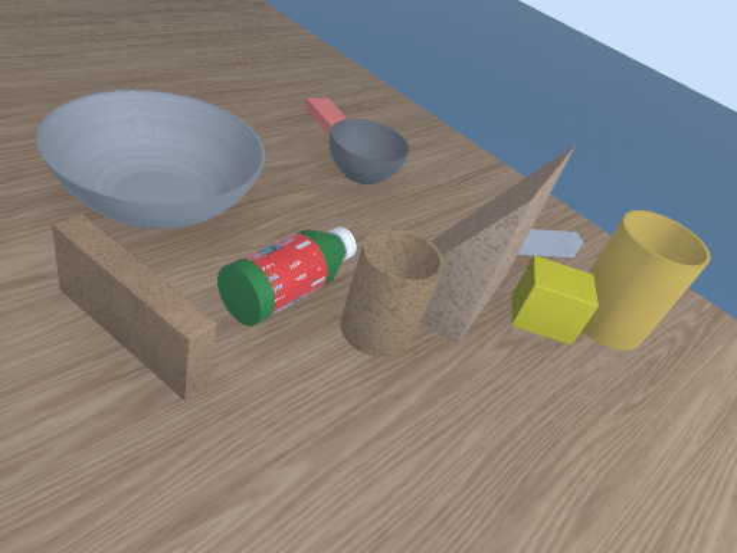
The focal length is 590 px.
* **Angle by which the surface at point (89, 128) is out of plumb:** 31°
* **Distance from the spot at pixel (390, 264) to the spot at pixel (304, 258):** 7.3cm
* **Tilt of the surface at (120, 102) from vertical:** 20°
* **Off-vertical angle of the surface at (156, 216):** 27°
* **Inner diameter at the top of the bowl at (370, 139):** 8.9cm
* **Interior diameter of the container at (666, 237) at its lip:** 7.5cm
